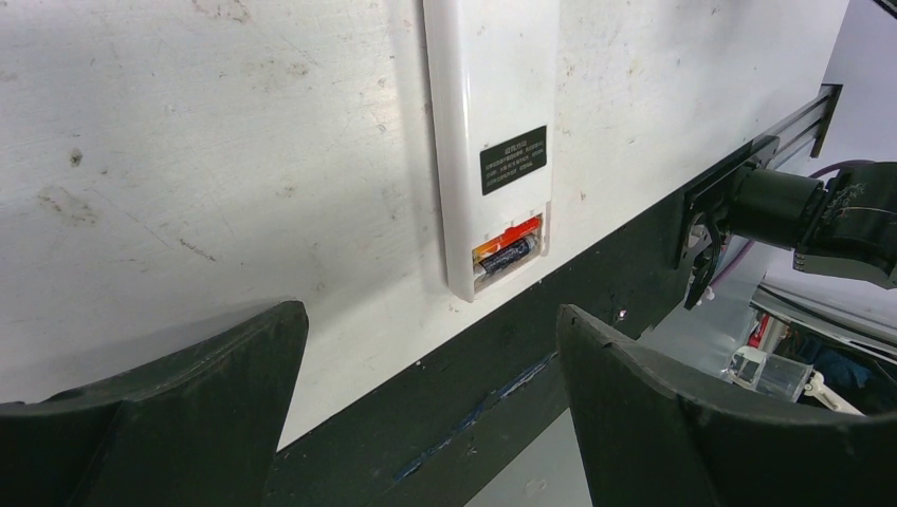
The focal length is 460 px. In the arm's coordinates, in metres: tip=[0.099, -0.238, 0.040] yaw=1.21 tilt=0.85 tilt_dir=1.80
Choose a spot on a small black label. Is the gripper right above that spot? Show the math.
Small black label: at (512, 158)
Where the gripper would land: (373, 276)
Gap right in the image ≈ 0.053 m
Gap up in the image ≈ 0.039 m
Image right, in the arm's axes = (cos(yaw), sin(yaw)) = (cos(1.21), sin(1.21)) = (0.353, 0.936)
Image up, in the arm's axes = (-sin(yaw), cos(yaw)) = (-0.936, 0.353)
Move = gap right · image right + gap up · image up = 0.053 · (0.353, 0.936) + 0.039 · (-0.936, 0.353) = (-0.018, 0.063) m
Goal = tip + move = (0.099, -0.238) + (-0.018, 0.063) = (0.081, -0.175) m
Distance to move = √((-0.018)² + 0.063²) = 0.066 m
Lined up (within 0.02 m)? 0.066 ≥ 0.02, so no
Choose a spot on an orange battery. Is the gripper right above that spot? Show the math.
Orange battery: at (528, 227)
Where the gripper would land: (373, 276)
Gap right in the image ≈ 0.072 m
Gap up in the image ≈ 0.005 m
Image right, in the arm's axes = (cos(yaw), sin(yaw)) = (cos(1.21), sin(1.21)) = (0.353, 0.936)
Image up, in the arm's axes = (-sin(yaw), cos(yaw)) = (-0.936, 0.353)
Move = gap right · image right + gap up · image up = 0.072 · (0.353, 0.936) + 0.005 · (-0.936, 0.353) = (0.021, 0.069) m
Goal = tip + move = (0.099, -0.238) + (0.021, 0.069) = (0.120, -0.169) m
Distance to move = √(0.021² + 0.069²) = 0.072 m
Lined up (within 0.02 m)? 0.072 ≥ 0.02, so no
